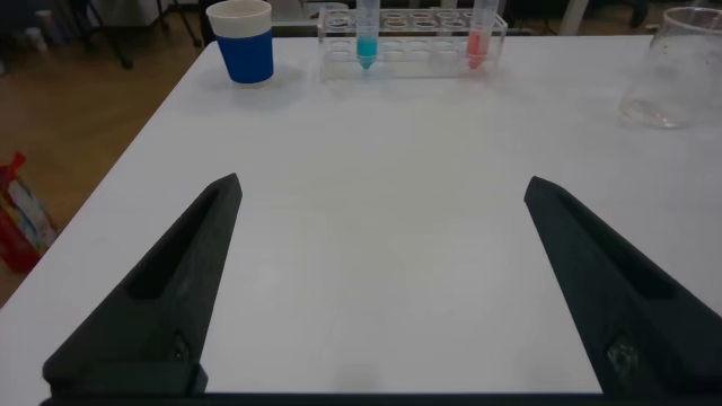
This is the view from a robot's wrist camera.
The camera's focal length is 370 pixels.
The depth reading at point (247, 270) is 27.4 cm.
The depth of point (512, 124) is 41.9 cm.
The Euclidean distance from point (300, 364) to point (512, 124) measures 34.7 cm.
